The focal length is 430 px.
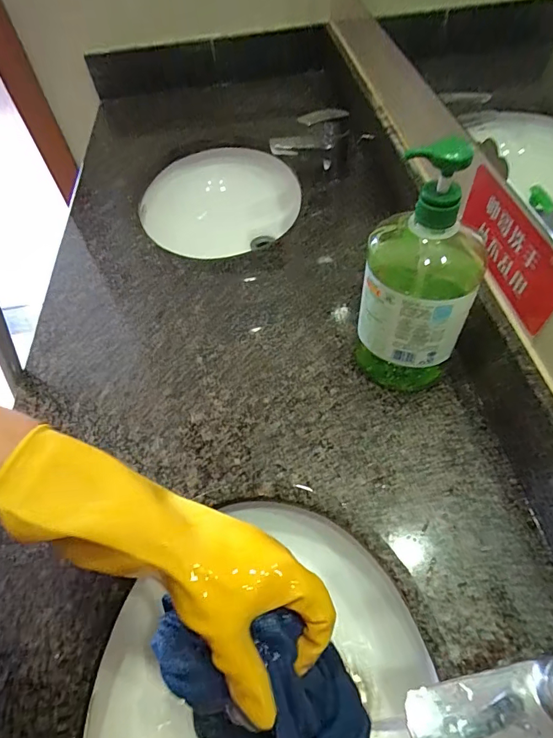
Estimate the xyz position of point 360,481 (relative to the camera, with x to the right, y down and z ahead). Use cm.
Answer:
(9.2, 12.3, 46.8)

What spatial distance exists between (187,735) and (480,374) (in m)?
0.50

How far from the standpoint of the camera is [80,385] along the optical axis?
0.57 meters

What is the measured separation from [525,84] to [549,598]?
1337mm

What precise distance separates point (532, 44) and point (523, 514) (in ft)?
3.98

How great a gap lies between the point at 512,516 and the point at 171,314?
49.8 centimetres

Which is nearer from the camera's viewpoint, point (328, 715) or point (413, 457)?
point (328, 715)

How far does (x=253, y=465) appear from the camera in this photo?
0.48m

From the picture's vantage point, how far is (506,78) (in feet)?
3.72

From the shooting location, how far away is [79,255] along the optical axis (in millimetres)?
765

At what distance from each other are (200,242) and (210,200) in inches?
3.78

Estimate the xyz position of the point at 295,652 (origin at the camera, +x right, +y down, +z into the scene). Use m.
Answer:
(0.012, 0.188, 0.285)

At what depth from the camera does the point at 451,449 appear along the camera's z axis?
48.3cm

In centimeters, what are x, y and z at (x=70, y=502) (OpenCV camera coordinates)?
(-13.8, 8.9, 28.7)

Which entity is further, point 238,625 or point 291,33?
point 291,33

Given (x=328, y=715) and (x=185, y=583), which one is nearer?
(x=185, y=583)

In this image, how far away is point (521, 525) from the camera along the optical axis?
431 mm

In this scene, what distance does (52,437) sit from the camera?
12.31 inches

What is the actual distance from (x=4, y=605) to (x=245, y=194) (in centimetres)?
88.3

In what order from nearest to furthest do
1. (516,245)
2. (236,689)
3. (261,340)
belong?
(236,689) → (516,245) → (261,340)

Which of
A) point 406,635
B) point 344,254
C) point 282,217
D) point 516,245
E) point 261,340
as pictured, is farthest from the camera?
point 282,217

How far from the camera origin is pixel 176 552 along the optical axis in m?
0.28

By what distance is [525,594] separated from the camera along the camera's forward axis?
39.6cm
